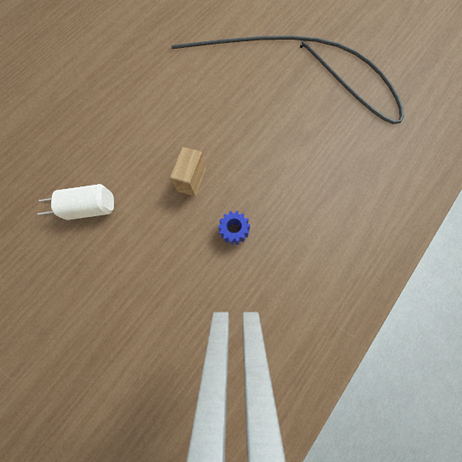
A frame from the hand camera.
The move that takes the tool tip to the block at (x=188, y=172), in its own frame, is 4.0 centimeters left, 4.5 centimeters up and 11.6 centimeters forward.
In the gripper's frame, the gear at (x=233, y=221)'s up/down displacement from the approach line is 0.3 centimeters up.
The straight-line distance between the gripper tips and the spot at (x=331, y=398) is 13.1 centimeters.
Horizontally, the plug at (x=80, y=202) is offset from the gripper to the left.
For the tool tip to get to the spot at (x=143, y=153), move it 9.5 centimeters left, 5.5 centimeters up and 16.2 centimeters forward.
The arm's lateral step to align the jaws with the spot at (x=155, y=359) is 6.3 centimeters left.
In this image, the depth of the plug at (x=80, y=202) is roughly 18.2 centimeters.
